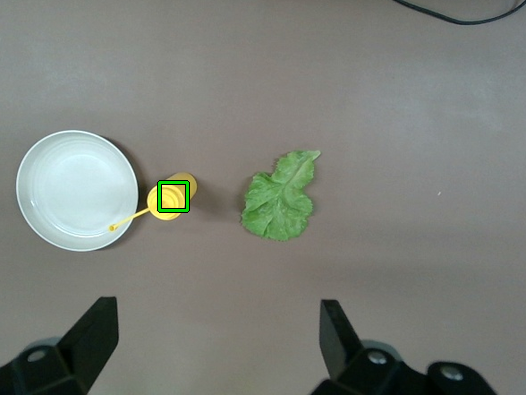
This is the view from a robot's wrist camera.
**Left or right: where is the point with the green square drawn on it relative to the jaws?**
Confirmed: left.

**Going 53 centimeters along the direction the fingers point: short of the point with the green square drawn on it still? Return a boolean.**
false

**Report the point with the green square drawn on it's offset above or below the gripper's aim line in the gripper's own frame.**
About 1.0 centimeters up.

